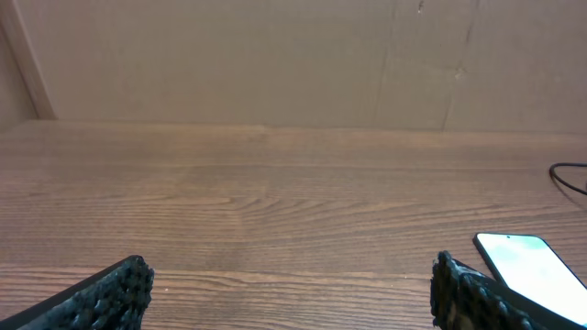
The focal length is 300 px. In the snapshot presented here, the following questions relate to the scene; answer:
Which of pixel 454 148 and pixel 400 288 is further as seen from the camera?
pixel 454 148

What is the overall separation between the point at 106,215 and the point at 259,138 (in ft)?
0.93

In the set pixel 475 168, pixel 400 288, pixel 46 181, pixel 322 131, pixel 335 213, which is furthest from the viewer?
pixel 322 131

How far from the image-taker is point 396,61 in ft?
1.85

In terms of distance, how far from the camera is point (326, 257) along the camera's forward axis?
1.045 ft

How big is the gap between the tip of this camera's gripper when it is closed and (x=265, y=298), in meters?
0.20

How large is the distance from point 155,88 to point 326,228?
0.45 meters

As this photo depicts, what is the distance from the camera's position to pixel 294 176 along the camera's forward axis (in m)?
0.46

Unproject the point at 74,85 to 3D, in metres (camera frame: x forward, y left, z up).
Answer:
(0.586, 0.437, 0.159)

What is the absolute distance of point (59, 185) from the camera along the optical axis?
0.42 metres

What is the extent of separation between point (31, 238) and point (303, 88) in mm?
466

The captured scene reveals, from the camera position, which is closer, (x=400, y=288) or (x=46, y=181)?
(x=400, y=288)

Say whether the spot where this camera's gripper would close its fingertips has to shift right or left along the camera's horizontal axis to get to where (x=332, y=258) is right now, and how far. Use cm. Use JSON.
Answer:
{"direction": "right", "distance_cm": 4.1}

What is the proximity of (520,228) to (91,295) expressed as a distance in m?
0.44

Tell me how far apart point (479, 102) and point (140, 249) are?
64.5 cm

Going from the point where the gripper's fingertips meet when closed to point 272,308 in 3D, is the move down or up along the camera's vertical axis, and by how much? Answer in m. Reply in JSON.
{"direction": "down", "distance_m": 0.095}

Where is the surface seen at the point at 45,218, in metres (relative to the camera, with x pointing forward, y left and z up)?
(0.363, 0.306, -0.065)

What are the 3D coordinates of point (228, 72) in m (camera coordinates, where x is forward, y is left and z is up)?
(0.572, 0.126, 0.178)

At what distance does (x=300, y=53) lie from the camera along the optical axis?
55.6 centimetres

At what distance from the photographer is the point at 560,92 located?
1.928 ft

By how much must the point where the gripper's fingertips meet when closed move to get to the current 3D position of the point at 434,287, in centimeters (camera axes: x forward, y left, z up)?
(0.1, -4.6, -0.6)

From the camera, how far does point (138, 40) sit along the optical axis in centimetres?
54.5

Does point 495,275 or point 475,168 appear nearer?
point 495,275

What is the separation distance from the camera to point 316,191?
425 mm

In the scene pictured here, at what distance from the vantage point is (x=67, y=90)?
59.1cm

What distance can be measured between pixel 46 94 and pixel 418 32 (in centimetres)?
73.5

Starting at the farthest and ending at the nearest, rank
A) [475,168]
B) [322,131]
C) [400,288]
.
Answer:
1. [322,131]
2. [475,168]
3. [400,288]
